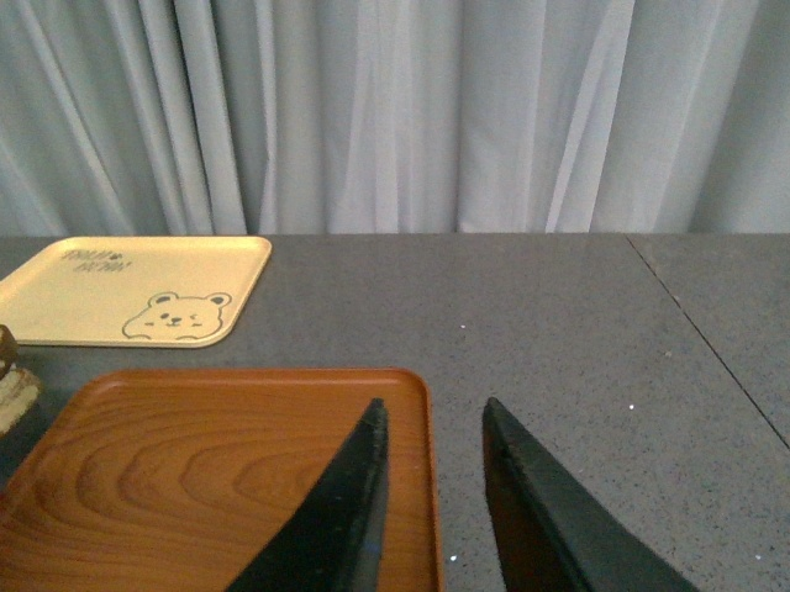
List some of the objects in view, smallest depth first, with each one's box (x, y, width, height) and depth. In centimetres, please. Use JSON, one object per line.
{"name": "brown wooden tray", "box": [0, 370, 443, 222], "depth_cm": 36.2}
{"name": "yellow tray", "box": [0, 237, 272, 111], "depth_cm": 58.6}
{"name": "white curtain", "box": [0, 0, 790, 236], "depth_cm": 62.9}

